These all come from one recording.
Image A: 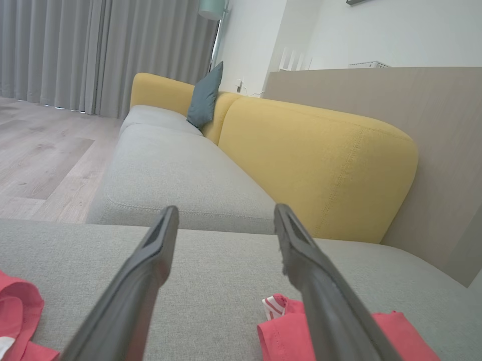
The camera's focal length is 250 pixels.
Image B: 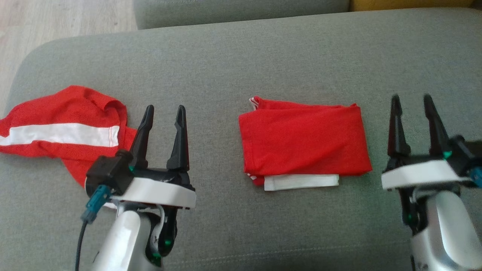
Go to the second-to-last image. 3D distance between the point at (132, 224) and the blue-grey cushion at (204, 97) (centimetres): 148
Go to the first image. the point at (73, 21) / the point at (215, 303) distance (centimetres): 378
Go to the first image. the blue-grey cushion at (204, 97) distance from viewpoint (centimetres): 185
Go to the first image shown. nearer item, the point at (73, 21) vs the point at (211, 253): point at (211, 253)
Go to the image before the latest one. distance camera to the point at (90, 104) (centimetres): 310
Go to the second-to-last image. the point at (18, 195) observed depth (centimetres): 100
